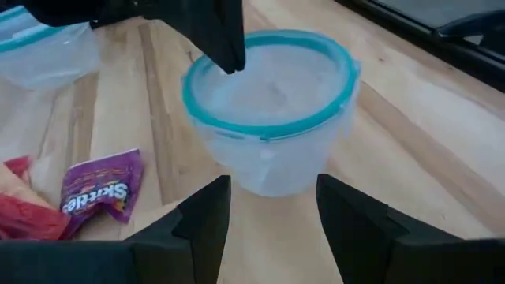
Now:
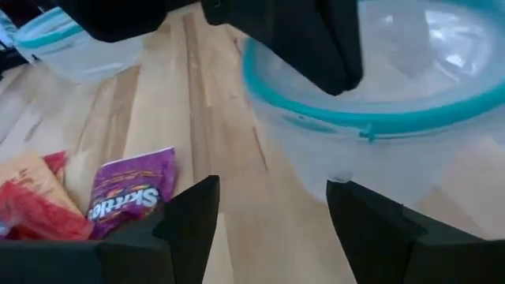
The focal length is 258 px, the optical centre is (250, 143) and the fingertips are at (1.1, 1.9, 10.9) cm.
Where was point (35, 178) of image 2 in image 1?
[2, 182]
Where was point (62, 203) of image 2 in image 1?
[34, 201]
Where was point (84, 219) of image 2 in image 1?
[60, 213]
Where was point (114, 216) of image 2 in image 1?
[89, 207]
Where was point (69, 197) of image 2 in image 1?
[38, 195]
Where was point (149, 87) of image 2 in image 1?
[109, 95]
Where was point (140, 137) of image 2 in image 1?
[104, 141]
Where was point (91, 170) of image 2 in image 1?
[58, 172]
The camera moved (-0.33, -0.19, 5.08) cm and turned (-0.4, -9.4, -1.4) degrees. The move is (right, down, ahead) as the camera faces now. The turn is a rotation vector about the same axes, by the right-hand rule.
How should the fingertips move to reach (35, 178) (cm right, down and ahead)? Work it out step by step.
In image 1: (2, 182)
Lens distortion: small
Corrected for the turn = (2, 182) rotated by (0.4, 9.4, 1.4) degrees = (72, 171)
Disparity in x = 72 - 35 = 37 px
Pixels from centre = 72 - 250 = -178 px
Depth = (focal length * move right - pixels from centre * move ahead) / disparity = (258 * (-0.33) - (-178) * 5.08) / 37 = (-85.14 - (-904.24)) / 37 = 819.1 / 37 = 22.1 cm
Right of the camera ≈ -18.6 cm
Down from the camera ≈ 3.1 cm
From the fingertips = (right, down, depth) - fingertips = (-18.6, 3.1, 22.1) - (1.1, 1.9, 10.9) = (-19.7, 1.2, 11.2) cm
Between the fingers? no
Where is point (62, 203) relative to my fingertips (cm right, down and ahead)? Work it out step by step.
In image 1: (34, 201)
Lens distortion: small
Corrected for the turn = (34, 201) rotated by (0.4, 9.4, 1.4) degrees = (97, 189)
Disparity in x = 97 - 62 = 35 px
Pixels from centre = 97 - 250 = -153 px
Depth = (focal length * move right - pixels from centre * move ahead) / disparity = (258 * (-0.33) - (-153) * 5.08) / 35 = (-85.14 - (-777.24)) / 35 = 692.1 / 35 = 19.8 cm
Right of the camera ≈ -14.6 cm
Down from the camera ≈ 4.7 cm
From the fingertips = (right, down, depth) - fingertips = (-14.6, 4.7, 19.8) - (1.1, 1.9, 10.9) = (-15.7, 2.8, 8.9) cm
Between the fingers? no
